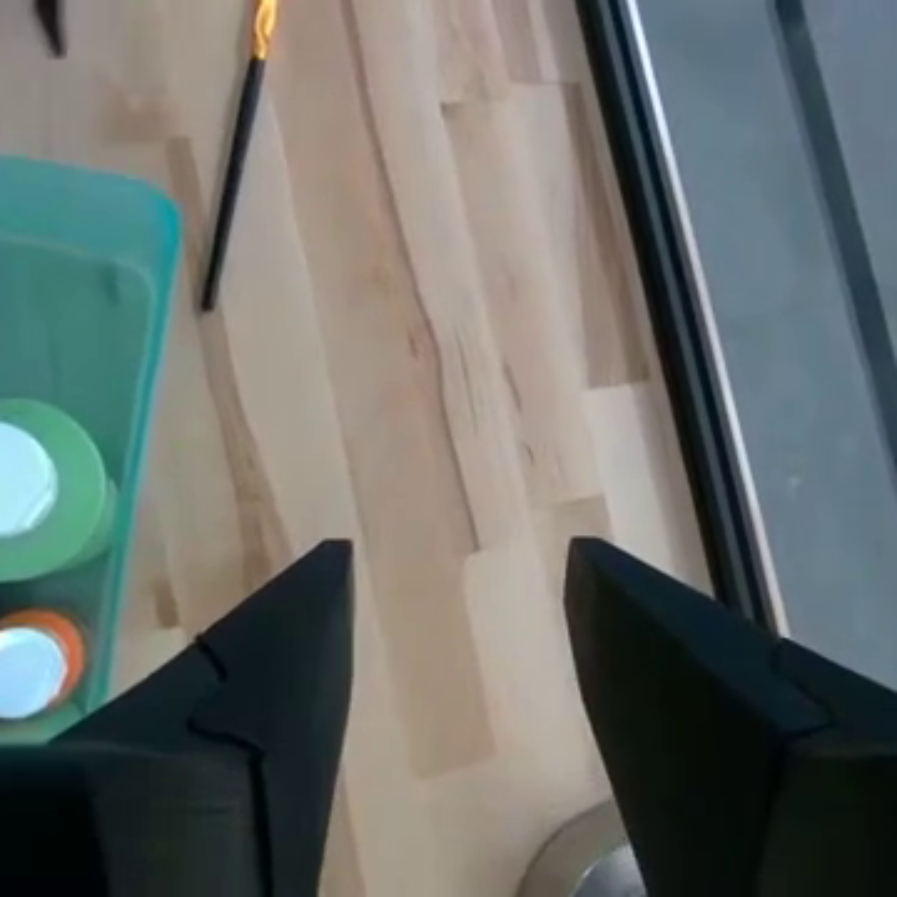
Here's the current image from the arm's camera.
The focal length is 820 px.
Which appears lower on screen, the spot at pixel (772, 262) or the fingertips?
In the 2D image, the fingertips appear lower than the spot at pixel (772, 262).

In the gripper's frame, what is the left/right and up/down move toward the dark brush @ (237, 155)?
You'd move 9.0 centimetres to the left and 4.8 centimetres up.

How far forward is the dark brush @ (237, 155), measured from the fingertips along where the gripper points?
About 31.4 centimetres, forward only.

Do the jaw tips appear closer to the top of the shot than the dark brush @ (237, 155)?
No.

